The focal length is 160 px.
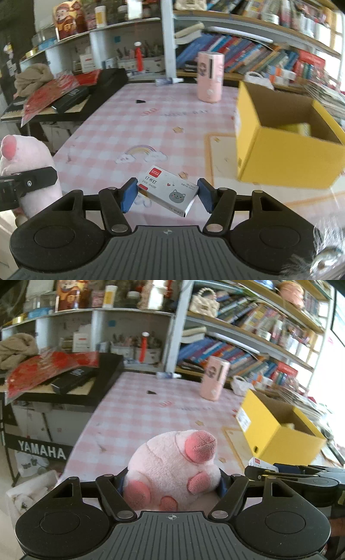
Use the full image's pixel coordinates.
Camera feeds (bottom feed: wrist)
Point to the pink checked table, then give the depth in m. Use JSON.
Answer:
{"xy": [133, 417], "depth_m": 0.412}

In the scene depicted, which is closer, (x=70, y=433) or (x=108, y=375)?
(x=108, y=375)

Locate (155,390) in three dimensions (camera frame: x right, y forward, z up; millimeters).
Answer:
(-67, 579, 142)

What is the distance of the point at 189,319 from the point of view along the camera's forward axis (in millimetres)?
678

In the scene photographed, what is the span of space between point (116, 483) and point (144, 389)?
0.508 meters

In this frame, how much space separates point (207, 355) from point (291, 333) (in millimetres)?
528

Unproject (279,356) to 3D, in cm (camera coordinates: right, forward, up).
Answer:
(78.9, 91.2, 53.4)

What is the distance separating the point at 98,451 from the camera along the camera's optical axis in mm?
296

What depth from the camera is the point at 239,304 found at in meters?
0.574

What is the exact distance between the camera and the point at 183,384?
69.0 centimetres

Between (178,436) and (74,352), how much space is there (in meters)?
0.890

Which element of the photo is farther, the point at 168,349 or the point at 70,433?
the point at 70,433

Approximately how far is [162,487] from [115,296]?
0.854 metres

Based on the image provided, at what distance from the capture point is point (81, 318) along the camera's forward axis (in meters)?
0.719

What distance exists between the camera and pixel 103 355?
63.9 centimetres

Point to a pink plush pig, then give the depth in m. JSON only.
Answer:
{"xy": [173, 470], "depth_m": 0.100}

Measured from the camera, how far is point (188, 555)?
3.9 cm

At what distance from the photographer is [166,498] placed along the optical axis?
98 millimetres

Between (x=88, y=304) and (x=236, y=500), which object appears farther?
(x=88, y=304)
